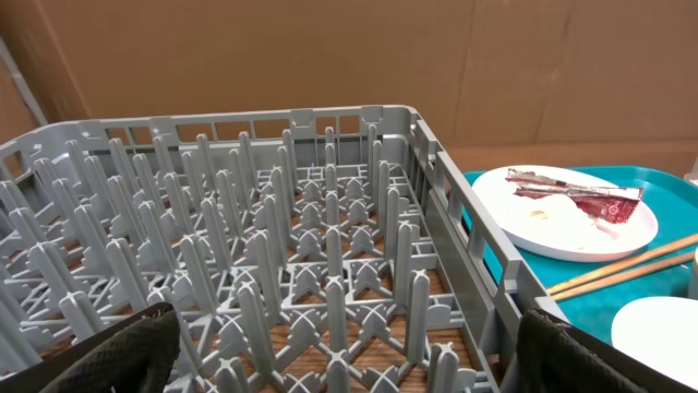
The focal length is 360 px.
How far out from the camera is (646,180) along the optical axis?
1.555 feet

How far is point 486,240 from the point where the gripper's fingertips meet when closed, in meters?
0.17

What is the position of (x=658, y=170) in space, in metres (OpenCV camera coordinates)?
(0.412, -0.035, 0.468)

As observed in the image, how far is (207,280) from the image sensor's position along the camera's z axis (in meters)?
0.28

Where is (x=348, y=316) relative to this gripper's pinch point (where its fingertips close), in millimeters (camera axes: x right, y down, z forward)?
(0, 62, 192)

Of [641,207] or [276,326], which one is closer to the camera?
[276,326]

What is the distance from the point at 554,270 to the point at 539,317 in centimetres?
29.5

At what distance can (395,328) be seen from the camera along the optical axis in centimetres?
28.3

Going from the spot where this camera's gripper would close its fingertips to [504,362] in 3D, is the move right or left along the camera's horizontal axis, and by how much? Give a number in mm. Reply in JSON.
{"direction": "right", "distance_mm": 102}

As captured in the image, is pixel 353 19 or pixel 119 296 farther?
pixel 353 19

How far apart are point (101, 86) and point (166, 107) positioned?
104 millimetres

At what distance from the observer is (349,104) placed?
0.58m

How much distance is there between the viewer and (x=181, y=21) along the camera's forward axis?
1.705ft

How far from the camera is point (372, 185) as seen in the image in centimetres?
43.9

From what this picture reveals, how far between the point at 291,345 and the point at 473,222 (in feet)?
0.53

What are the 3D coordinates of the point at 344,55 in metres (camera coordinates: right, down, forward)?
(-0.009, -0.216, 0.539)

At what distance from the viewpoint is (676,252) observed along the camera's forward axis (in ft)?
1.15

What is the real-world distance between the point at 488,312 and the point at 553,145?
479 mm

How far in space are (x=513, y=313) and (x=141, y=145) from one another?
0.50 m

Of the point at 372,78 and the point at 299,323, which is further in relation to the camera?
the point at 372,78

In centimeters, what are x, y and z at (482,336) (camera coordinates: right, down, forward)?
(9.2, 9.6, 24.4)

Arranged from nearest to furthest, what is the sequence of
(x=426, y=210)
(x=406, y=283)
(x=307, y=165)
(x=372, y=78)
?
(x=406, y=283) < (x=426, y=210) < (x=307, y=165) < (x=372, y=78)

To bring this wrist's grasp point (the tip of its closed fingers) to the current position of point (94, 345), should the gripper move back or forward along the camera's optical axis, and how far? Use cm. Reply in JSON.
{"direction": "back", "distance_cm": 2.7}

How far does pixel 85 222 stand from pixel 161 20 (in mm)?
342

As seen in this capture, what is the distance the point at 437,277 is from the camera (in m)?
0.33

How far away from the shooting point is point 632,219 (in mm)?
377

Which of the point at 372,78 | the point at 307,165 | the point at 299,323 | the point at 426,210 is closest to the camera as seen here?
the point at 299,323
